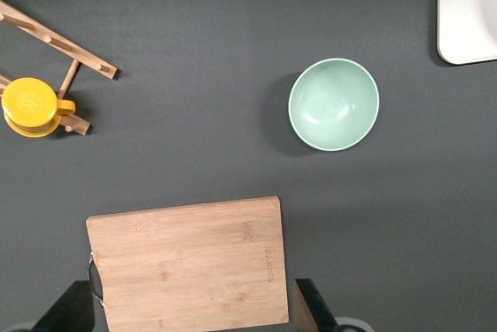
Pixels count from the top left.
Between the wooden cutting board seen at (189, 265) and the pale green bowl seen at (333, 104), what's the distance in metres? Reply in plain English. Roughly 0.362 m.
Measure the width of the pale green bowl from the image. Measure in metres. Reply in plain English. Probably around 0.137 m.
In this picture, how far from the camera is the wooden cutting board in metres? Reply in plain English. The camera is 0.599 m from the wooden cutting board.
